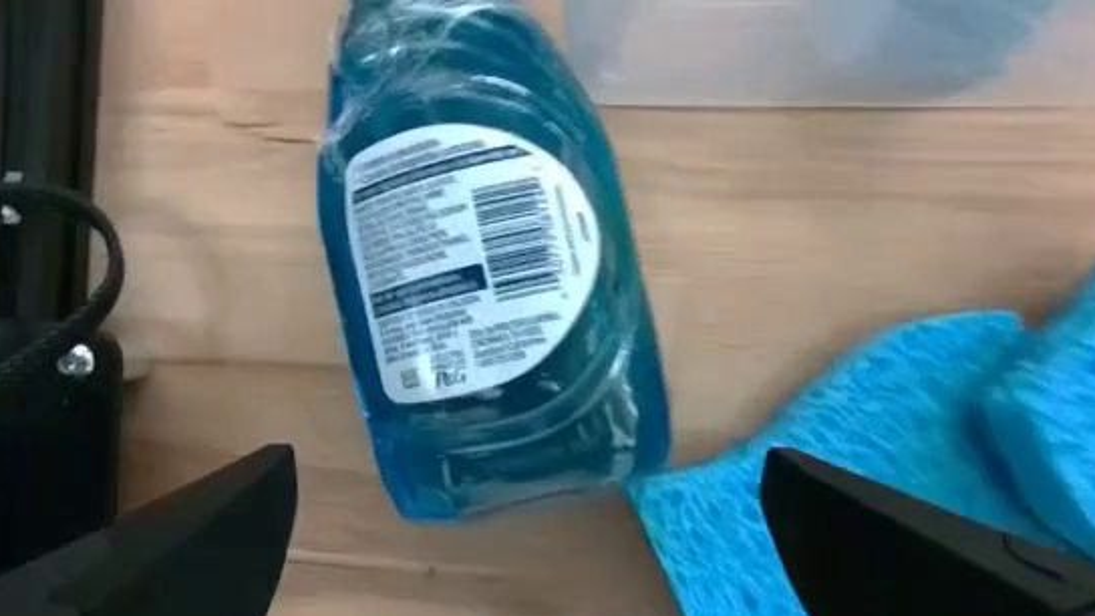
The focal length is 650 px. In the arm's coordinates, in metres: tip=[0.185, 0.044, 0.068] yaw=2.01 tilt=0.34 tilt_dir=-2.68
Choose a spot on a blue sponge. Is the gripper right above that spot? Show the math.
Blue sponge: pixel (882, 419)
Going straight down, the gripper lands at: (529, 451)
Gap right in the image ~ 0.087 m
Gap up in the image ~ 0.006 m
Image right, in the arm's axes = (cos(yaw), sin(yaw)) = (cos(2.01), sin(2.01)) = (-0.425, 0.905)
Image up, in the arm's axes = (-sin(yaw), cos(yaw)) = (-0.905, -0.425)
Move = gap right * image right + gap up * image up = 0.087 * (-0.425, 0.905) + 0.006 * (-0.905, -0.425) = (-0.042, 0.076) m
Goal = tip + move = (0.185, 0.044) + (-0.042, 0.076) = (0.143, 0.120) m
Distance to move = sqrt((-0.042)**2 + 0.076**2) = 0.087 m
Lined up (within 0.02 m)? 0.087 >= 0.02, so no
